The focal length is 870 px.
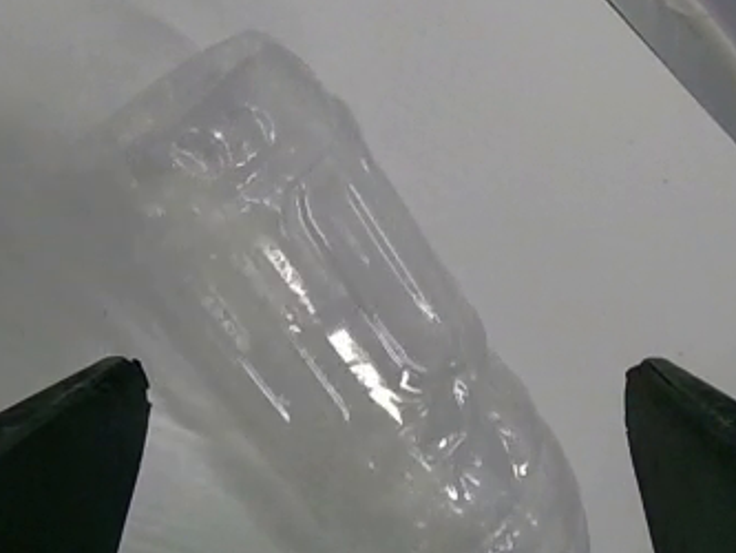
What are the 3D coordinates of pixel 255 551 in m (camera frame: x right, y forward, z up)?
(-0.028, 0.220, -0.070)

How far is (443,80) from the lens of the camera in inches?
9.57

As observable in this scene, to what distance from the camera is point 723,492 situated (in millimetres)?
103

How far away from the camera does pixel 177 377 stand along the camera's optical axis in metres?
0.20

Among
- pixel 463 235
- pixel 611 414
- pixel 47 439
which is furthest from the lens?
pixel 611 414

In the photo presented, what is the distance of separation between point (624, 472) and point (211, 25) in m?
0.20

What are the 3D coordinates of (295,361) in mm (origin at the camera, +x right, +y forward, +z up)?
(-18, 214, -21)

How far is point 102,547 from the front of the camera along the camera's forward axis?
0.13 m

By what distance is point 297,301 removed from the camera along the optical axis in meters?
0.20

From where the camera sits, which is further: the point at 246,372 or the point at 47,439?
the point at 246,372

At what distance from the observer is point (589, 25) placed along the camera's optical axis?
0.27 metres

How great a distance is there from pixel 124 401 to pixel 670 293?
0.22 metres

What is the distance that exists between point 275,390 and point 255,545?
0.130 ft

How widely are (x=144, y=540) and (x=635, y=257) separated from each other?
183 millimetres

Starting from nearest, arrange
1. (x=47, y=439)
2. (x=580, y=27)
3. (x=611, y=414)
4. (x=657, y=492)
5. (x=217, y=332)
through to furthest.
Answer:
(x=47, y=439), (x=657, y=492), (x=217, y=332), (x=580, y=27), (x=611, y=414)

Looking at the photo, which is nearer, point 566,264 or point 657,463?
point 657,463

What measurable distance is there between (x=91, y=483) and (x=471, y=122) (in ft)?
0.52

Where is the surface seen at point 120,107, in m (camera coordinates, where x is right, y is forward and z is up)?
(-0.054, 0.194, 0.037)

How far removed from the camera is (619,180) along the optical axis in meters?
0.29

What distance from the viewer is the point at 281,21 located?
214 mm

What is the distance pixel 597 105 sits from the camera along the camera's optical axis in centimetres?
27.8

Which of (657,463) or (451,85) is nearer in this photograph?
(657,463)
